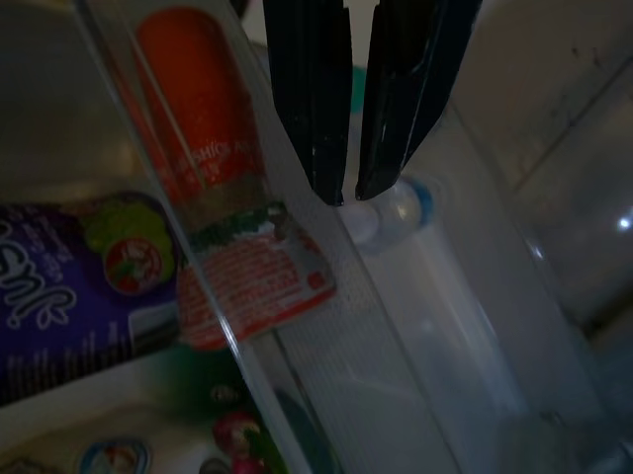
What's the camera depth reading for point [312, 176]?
approx. 9.0 cm
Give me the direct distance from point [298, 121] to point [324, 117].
approx. 0.6 cm
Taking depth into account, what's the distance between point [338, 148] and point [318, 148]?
approx. 0.4 cm
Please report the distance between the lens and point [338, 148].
approx. 8.2 cm
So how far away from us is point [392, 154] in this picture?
approx. 8.7 cm
